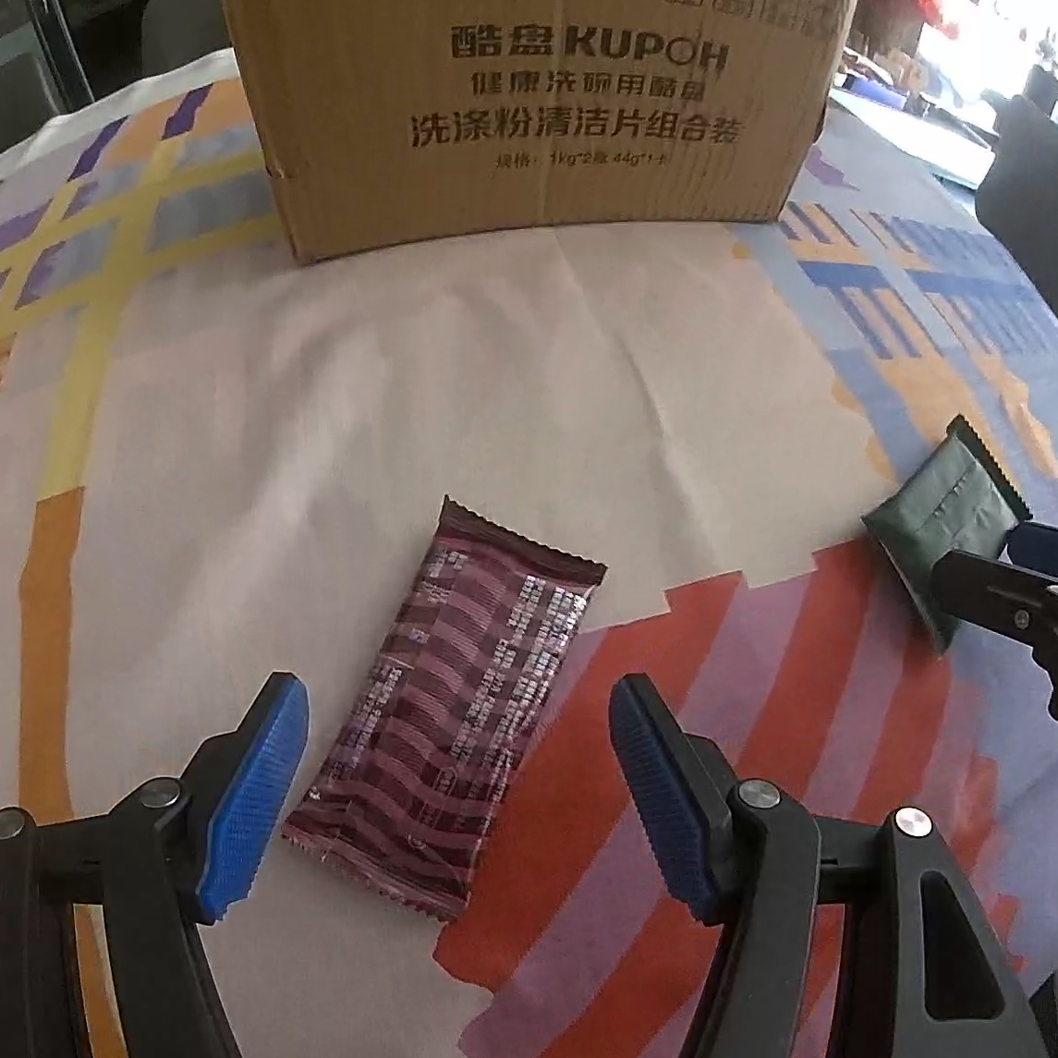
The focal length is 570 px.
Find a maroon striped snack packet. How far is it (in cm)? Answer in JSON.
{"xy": [400, 807], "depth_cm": 11.7}
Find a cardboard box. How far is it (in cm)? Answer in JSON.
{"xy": [442, 68], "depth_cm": 13.6}
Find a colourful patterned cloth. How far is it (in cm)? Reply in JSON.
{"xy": [143, 465], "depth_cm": 16.7}
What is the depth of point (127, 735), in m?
0.129
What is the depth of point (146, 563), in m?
0.152
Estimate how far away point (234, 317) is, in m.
0.195
